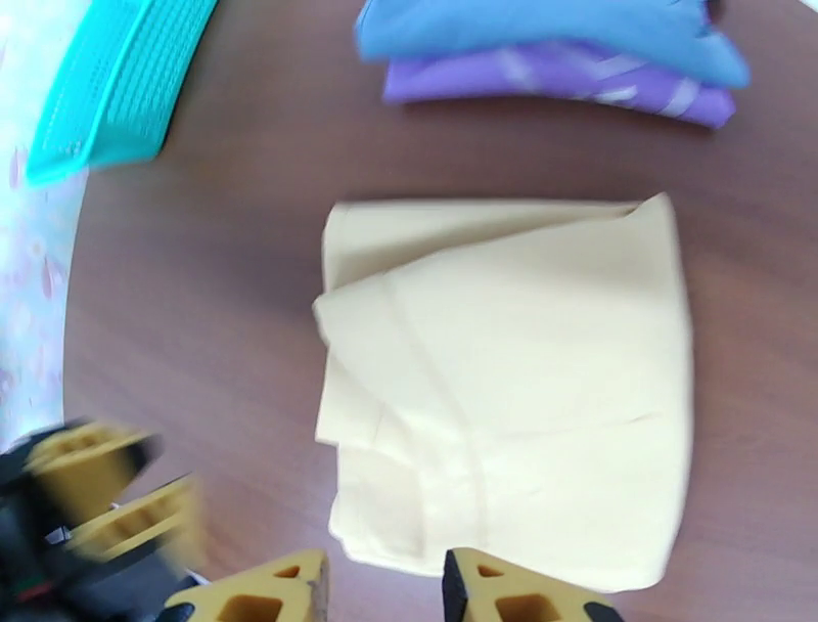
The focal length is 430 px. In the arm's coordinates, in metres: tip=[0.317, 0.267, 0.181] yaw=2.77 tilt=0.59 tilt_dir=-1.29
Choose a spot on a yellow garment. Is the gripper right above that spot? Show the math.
Yellow garment: pixel (511, 389)
Spot straight below the gripper: (507, 425)
Error right in the image ≈ 0.003 m
Error up in the image ≈ 0.020 m
Image right, in the arm's axes = (cos(yaw), sin(yaw)) = (cos(2.77), sin(2.77)) = (-0.932, 0.363)
Image up, in the arm's axes = (-sin(yaw), cos(yaw)) = (-0.363, -0.932)
Move = error right × image right + error up × image up = 0.003 × (-0.932, 0.363) + 0.020 × (-0.363, -0.932) = (-0.010, -0.018) m
New position = tip + move = (0.317, 0.267) + (-0.010, -0.018) = (0.307, 0.249) m
Length of the move = √((-0.010)² + (-0.018)²) = 0.021 m
Lined up (within 0.02 m)? 0.021 ≥ 0.02, so no
